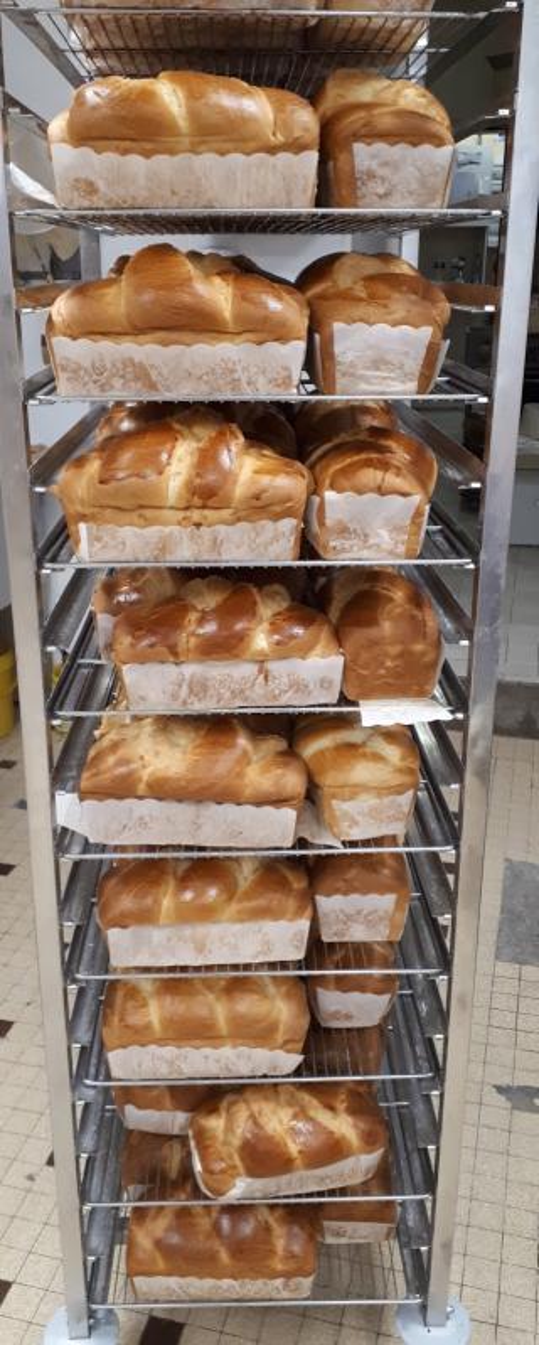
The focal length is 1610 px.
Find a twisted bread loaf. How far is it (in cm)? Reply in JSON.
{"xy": [184, 118], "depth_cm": 148.7}
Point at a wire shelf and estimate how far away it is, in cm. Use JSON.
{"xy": [256, 219], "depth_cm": 171.2}
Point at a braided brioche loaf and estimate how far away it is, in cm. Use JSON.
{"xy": [204, 1027], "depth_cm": 181.6}
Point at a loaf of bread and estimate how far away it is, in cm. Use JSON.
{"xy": [182, 494], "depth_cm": 158.4}
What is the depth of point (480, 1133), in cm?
225.6
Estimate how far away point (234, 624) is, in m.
1.644
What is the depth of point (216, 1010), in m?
1.812
